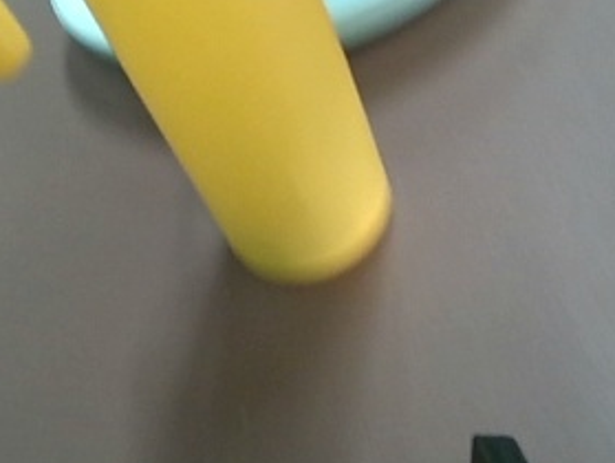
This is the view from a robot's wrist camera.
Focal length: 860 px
Operator: Let me know how far beyond the yellow squeeze bottle at (192, 29) point (411, 351) sits along the viewing direction.
Robot: around 4.1 centimeters
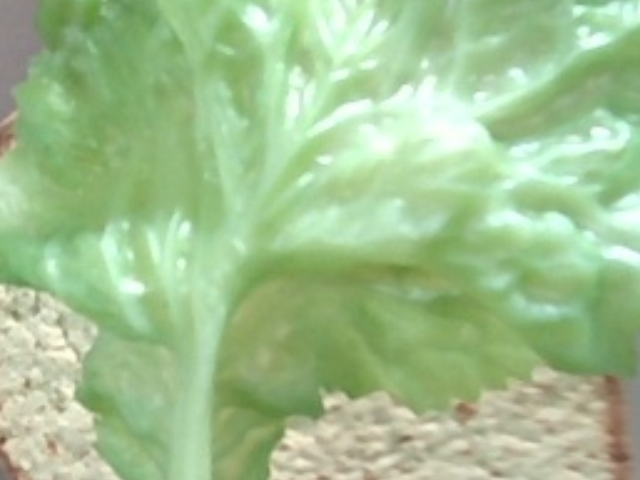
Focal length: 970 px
Operator: Let me know how far beyond point (623, 63) the bread slice at (454, 476) sits along the viewing direction.
Robot: around 6.4 centimeters
